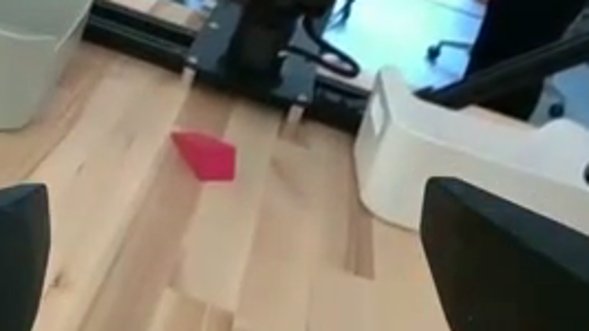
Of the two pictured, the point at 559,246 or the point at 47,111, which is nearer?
the point at 559,246

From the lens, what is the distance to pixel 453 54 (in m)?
3.645

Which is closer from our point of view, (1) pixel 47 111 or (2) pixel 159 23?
(1) pixel 47 111

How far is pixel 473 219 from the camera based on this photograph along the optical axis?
96 mm

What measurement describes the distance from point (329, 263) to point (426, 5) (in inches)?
149.24

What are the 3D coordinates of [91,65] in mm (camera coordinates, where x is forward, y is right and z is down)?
(646, -190, -93)

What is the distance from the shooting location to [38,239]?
9.7 cm

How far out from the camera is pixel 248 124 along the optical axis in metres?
0.657

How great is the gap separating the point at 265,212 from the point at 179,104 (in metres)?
0.153

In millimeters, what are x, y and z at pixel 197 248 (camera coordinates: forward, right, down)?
(479, -66, 54)

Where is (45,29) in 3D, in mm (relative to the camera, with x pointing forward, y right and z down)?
(638, -234, -127)

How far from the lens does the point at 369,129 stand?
0.631 m

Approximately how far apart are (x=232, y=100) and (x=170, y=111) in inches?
3.13

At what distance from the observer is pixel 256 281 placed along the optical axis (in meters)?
0.476

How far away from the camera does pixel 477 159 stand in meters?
0.557

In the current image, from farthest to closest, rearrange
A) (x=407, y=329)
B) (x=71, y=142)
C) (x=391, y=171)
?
(x=391, y=171), (x=71, y=142), (x=407, y=329)

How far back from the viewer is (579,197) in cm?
57.5

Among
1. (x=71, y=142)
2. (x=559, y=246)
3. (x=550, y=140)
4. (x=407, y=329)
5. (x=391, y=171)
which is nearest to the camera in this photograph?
(x=559, y=246)

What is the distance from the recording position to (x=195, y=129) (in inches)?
24.14

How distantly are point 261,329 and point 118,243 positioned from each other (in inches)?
4.08

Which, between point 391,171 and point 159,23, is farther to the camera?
point 159,23

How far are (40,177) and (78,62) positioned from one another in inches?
7.70

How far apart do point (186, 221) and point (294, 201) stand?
0.105 m
